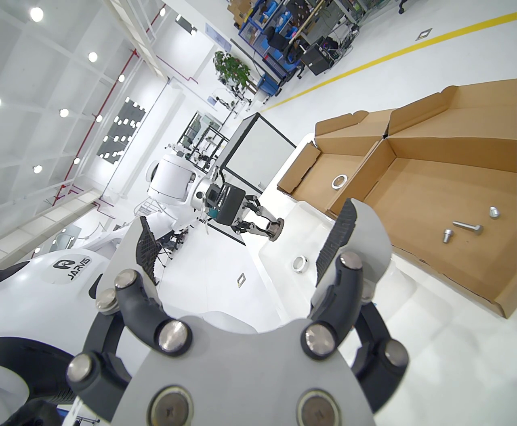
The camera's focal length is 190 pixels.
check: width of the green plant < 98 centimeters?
Yes.

